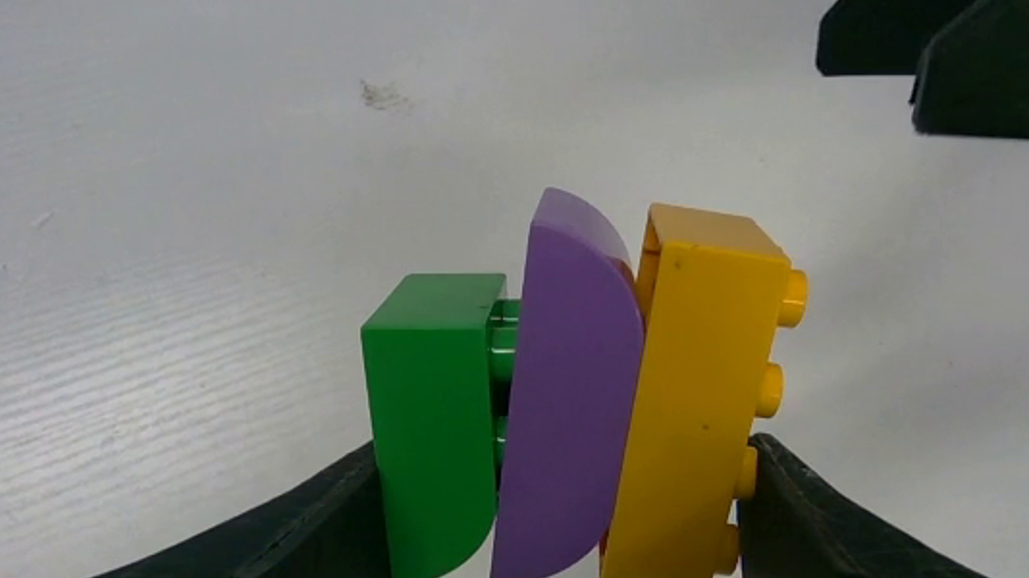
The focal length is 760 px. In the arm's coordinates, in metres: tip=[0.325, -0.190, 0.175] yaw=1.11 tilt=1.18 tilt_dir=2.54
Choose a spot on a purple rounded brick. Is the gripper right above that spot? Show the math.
Purple rounded brick: at (582, 326)
Where the gripper would land: (565, 451)
Gap right in the image ≈ -0.011 m (measured parallel to the ground, though from here the point appears right of the landing spot)
Gap up in the image ≈ 0.011 m
Image right, in the arm's axes = (cos(yaw), sin(yaw)) = (cos(1.11), sin(1.11)) = (0.445, 0.896)
Image up, in the arm's axes = (-sin(yaw), cos(yaw)) = (-0.896, 0.445)
Move = gap right × image right + gap up × image up = -0.011 × (0.445, 0.896) + 0.011 × (-0.896, 0.445) = (-0.015, -0.005) m
Target = tip + move = (0.325, -0.190) + (-0.015, -0.005) = (0.310, -0.195) m
Distance to move = √((-0.015)² + (-0.005)²) = 0.016 m
Lined up (within 0.02 m)? 0.016 < 0.02, so yes
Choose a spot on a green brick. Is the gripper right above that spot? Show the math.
Green brick: at (440, 340)
Where the gripper would land: (565, 451)
Gap right in the image ≈ -0.030 m
Gap up in the image ≈ 0.009 m
Image right, in the arm's axes = (cos(yaw), sin(yaw)) = (cos(1.11), sin(1.11)) = (0.445, 0.896)
Image up, in the arm's axes = (-sin(yaw), cos(yaw)) = (-0.896, 0.445)
Move = gap right × image right + gap up × image up = -0.030 × (0.445, 0.896) + 0.009 × (-0.896, 0.445) = (-0.021, -0.023) m
Target = tip + move = (0.325, -0.190) + (-0.021, -0.023) = (0.304, -0.213) m
Distance to move = √((-0.021)² + (-0.023)²) = 0.031 m
Lined up (within 0.02 m)? 0.031 ≥ 0.02, so no
